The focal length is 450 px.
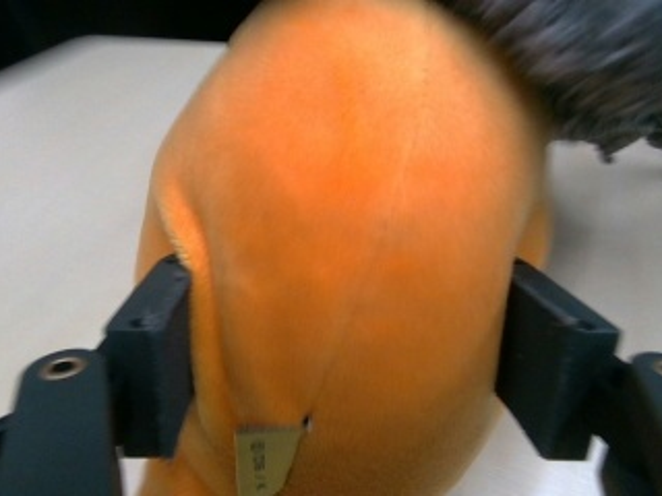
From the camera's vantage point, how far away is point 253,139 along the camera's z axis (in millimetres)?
76

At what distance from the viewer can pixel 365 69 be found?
0.076m

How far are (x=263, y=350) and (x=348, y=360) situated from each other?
14 mm

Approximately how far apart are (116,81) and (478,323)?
1.619 feet

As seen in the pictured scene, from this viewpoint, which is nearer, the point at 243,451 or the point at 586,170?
the point at 243,451

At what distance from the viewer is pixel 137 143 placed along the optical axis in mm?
346

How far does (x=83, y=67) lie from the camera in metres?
0.510

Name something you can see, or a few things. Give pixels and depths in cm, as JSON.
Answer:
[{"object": "orange plush", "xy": [346, 238], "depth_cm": 7.0}]

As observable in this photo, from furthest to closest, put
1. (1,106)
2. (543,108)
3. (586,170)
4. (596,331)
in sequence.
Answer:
(1,106) > (586,170) > (543,108) > (596,331)

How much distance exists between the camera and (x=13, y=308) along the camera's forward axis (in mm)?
222

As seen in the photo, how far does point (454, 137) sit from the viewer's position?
7.5 centimetres

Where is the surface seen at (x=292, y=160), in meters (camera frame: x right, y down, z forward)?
(-0.006, -0.014, 0.073)

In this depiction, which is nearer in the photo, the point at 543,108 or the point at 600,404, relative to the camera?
the point at 600,404

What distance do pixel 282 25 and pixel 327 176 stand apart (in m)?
0.033

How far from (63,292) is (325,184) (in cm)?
21.3

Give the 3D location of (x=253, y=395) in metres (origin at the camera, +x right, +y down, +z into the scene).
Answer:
(-0.013, 0.025, 0.076)

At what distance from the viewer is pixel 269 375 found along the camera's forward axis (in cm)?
7.4

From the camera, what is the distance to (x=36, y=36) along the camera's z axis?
1.274m
